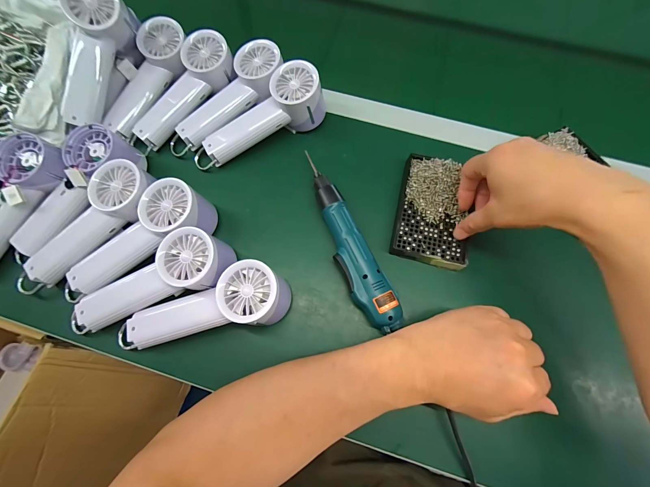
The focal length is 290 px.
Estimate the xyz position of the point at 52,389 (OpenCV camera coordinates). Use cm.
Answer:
(-31.7, 17.0, 34.0)

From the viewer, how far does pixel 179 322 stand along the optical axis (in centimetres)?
30.9

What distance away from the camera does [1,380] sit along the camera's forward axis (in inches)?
29.02

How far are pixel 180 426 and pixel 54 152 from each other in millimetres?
348

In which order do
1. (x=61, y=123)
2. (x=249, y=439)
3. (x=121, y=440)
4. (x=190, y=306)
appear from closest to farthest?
1. (x=249, y=439)
2. (x=190, y=306)
3. (x=61, y=123)
4. (x=121, y=440)

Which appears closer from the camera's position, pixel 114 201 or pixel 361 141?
pixel 114 201

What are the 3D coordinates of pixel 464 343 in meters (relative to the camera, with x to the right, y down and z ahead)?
(0.117, 0.085, 0.246)

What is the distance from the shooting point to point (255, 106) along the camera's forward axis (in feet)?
1.310

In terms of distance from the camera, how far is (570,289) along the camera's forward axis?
335 millimetres

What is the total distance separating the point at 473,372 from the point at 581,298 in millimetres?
204

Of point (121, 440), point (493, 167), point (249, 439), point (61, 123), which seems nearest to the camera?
point (249, 439)

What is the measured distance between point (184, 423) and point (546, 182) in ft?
1.246

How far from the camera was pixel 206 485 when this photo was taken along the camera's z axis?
23.8 cm

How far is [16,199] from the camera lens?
33.6cm

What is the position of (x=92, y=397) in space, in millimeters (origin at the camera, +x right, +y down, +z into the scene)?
(-302, 201, 380)

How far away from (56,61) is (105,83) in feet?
0.187

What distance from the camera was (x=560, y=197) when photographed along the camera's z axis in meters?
0.238

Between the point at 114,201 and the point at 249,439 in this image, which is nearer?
the point at 249,439

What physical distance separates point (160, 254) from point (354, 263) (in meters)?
0.207

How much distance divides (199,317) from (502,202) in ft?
1.058

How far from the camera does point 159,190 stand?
328 millimetres

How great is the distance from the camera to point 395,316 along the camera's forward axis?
31.6 cm

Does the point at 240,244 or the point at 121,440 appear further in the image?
the point at 121,440
